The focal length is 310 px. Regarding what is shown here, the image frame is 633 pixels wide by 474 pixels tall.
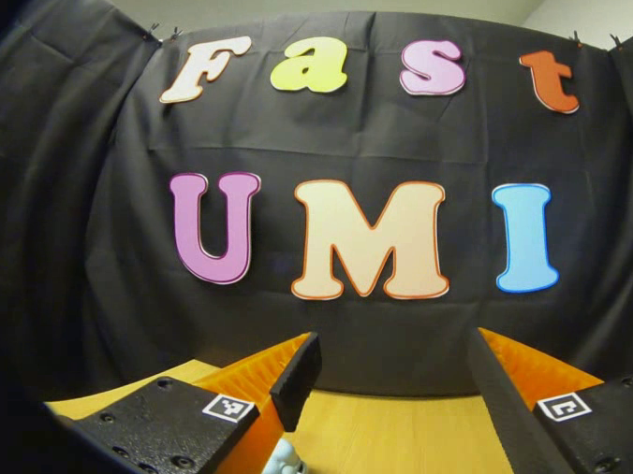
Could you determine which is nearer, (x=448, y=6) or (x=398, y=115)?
(x=398, y=115)

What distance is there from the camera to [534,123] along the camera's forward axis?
547mm

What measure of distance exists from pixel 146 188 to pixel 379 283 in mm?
705

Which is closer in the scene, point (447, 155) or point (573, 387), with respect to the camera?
point (573, 387)

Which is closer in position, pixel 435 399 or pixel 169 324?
pixel 435 399

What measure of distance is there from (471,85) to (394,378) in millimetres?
853

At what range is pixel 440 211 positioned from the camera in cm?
58.8

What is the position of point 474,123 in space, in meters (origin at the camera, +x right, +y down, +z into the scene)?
(0.366, -0.307, 0.591)

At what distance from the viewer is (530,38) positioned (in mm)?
557

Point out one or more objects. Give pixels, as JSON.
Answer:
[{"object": "wooden table", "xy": [407, 442]}]

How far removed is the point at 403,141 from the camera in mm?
628

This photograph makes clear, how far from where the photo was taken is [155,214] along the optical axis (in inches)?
30.16

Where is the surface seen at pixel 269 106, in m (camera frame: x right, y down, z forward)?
(-0.141, -0.376, 0.709)

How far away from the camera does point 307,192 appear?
658 mm

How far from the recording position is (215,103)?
2.446ft

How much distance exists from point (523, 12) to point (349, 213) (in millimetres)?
2479

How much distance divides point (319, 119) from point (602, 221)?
29.91 inches

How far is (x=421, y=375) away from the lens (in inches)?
23.70
